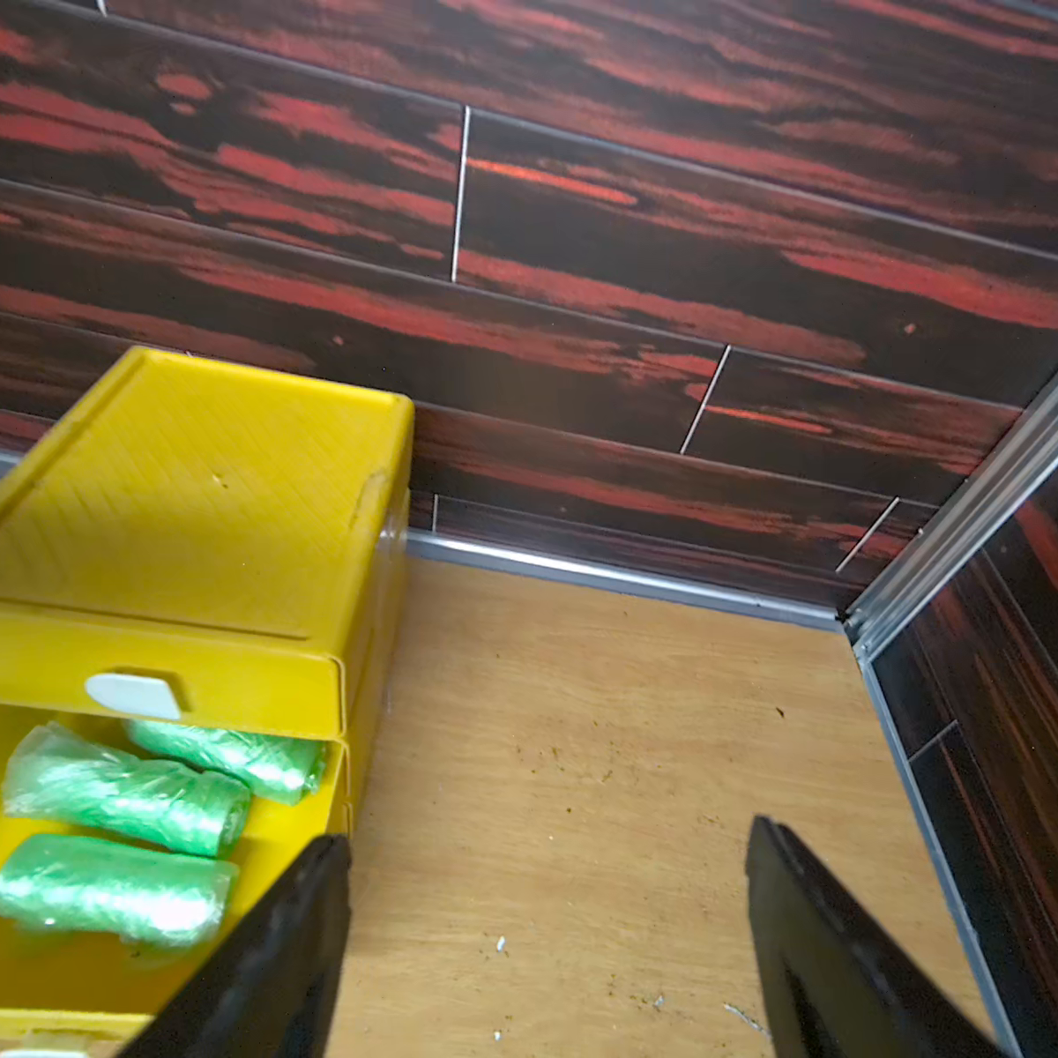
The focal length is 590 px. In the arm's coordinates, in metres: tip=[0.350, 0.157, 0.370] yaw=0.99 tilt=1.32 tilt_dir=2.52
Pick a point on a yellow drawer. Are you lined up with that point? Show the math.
Yellow drawer: pixel (186, 541)
Spot straight below the gripper: below the picture
Offset right in the picture ≈ -0.157 m
Offset up in the picture ≈ 0.177 m
Picture right, in the arm's axes = (cos(yaw), sin(yaw)) = (cos(0.99), sin(0.99)) = (0.549, 0.836)
Picture up, in the arm's axes = (-sin(yaw), cos(yaw)) = (-0.836, 0.549)
Move = offset right · picture right + offset up · picture up = -0.157 · (0.549, 0.836) + 0.177 · (-0.836, 0.549) = (-0.234, -0.034) m
Goal = tip + move = (0.350, 0.157) + (-0.234, -0.034) = (0.116, 0.123) m
Length of the move = √((-0.234)² + (-0.034)²) = 0.236 m
Lined up (within 0.02 m)? 0.236 ≥ 0.02, so no
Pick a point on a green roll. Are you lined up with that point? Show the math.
Green roll: pixel (75, 883)
Spot straight below the gripper: below the picture
Offset right in the picture ≈ -0.182 m
Offset up in the picture ≈ 0.066 m
Picture right, in the arm's axes = (cos(yaw), sin(yaw)) = (cos(0.99), sin(0.99)) = (0.549, 0.836)
Picture up, in the arm's axes = (-sin(yaw), cos(yaw)) = (-0.836, 0.549)
Move = offset right · picture right + offset up · picture up = -0.182 · (0.549, 0.836) + 0.066 · (-0.836, 0.549) = (-0.155, -0.116) m
Goal = tip + move = (0.350, 0.157) + (-0.155, -0.116) = (0.195, 0.041) m
Length of the move = √((-0.155)² + (-0.116)²) = 0.194 m
Lined up (within 0.02 m)? 0.194 ≥ 0.02, so no
